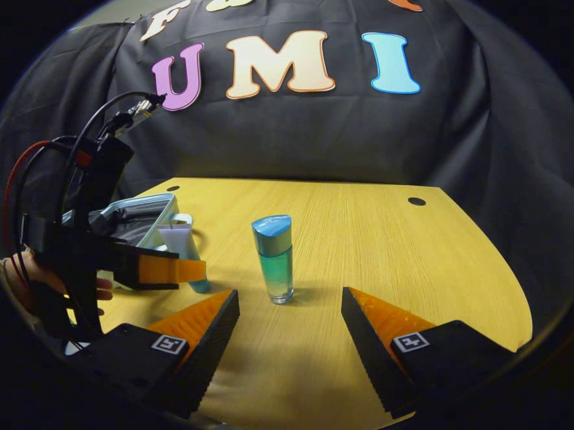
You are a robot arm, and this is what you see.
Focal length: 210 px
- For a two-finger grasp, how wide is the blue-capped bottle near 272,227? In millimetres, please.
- 38 mm.
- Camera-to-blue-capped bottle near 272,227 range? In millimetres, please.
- 215 mm.
